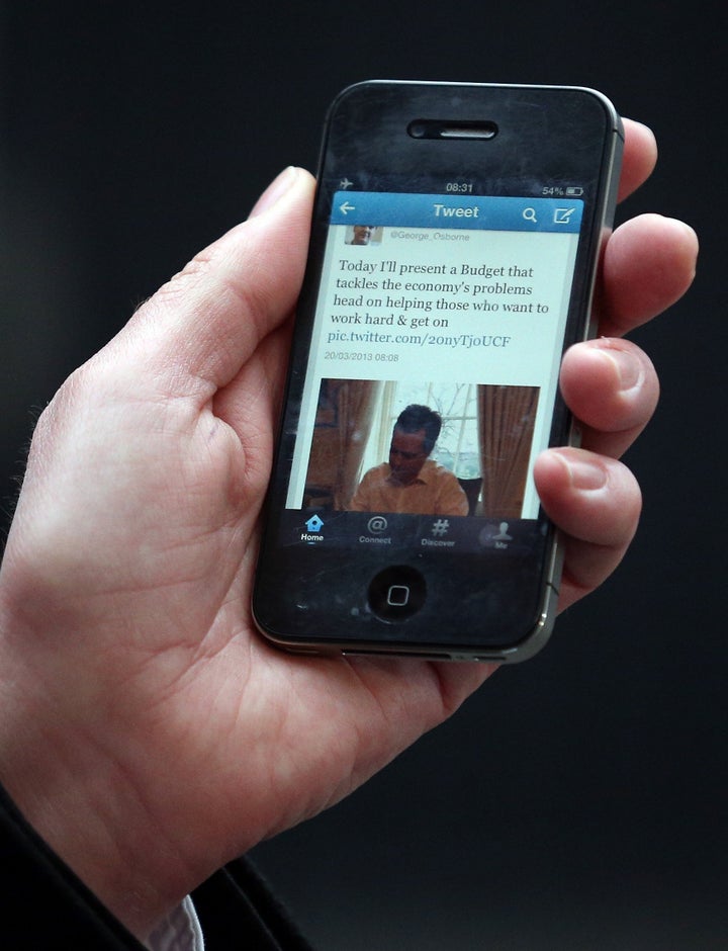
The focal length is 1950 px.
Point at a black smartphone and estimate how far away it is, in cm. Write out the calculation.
Pixel: (435, 368)
Endpoints: (378, 652), (491, 85)
Span in pixels = √((491 - 378)² + (652 - 85)²) = 578 px
Real span ≈ 11.4 cm
Depth = focal length × real span / span in pixels = 1950 × 11.4 / 578 = 38.5 cm
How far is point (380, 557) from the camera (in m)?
0.377
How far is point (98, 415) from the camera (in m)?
0.372
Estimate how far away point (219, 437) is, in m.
0.379
